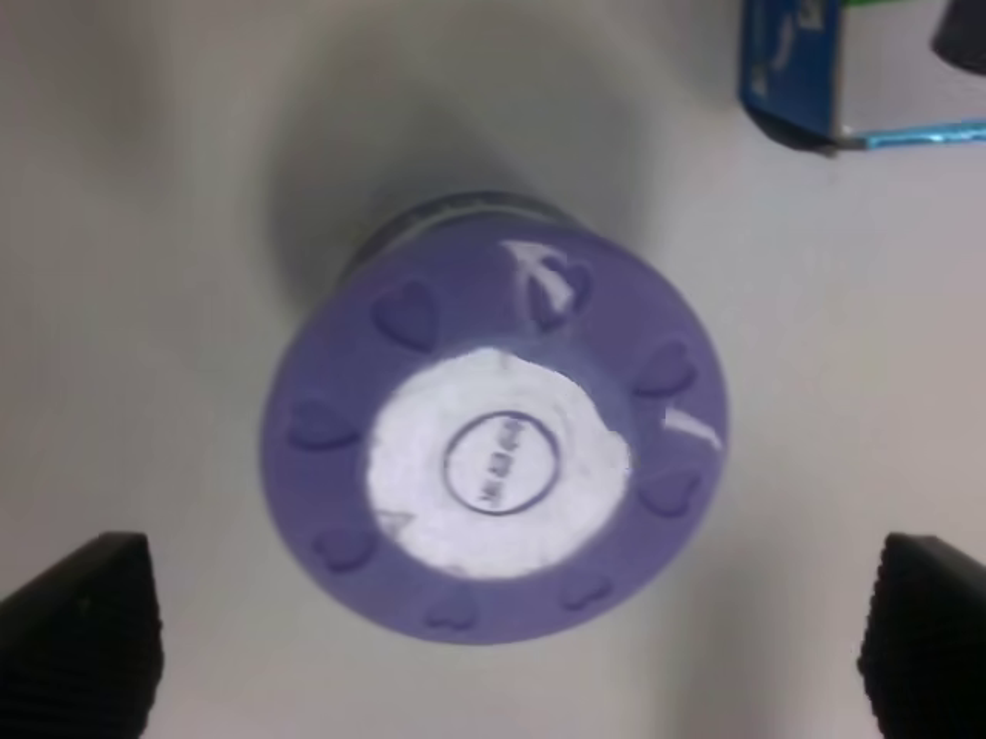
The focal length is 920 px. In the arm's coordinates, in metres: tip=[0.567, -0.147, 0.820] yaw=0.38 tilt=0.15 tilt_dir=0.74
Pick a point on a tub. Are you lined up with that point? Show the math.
Tub: pixel (496, 464)
Where the gripper would land: (493, 508)
Error right in the image ≈ 0.000 m
Error up in the image ≈ 0.009 m
Image right, in the arm's axes = (cos(yaw), sin(yaw)) = (cos(0.38), sin(0.38)) = (0.929, 0.371)
Image up, in the arm's axes = (-sin(yaw), cos(yaw)) = (-0.371, 0.929)
Move = error right × image right + error up × image up = 0.000 × (0.929, 0.371) + 0.009 × (-0.371, 0.929) = (-0.003, 0.008) m
Goal = tip + move = (0.567, -0.147) + (-0.003, 0.008) = (0.564, -0.139) m
Distance to move = √((-0.003)² + 0.008²) = 0.009 m
Lined up (within 0.02 m)? 0.009 < 0.02, so yes
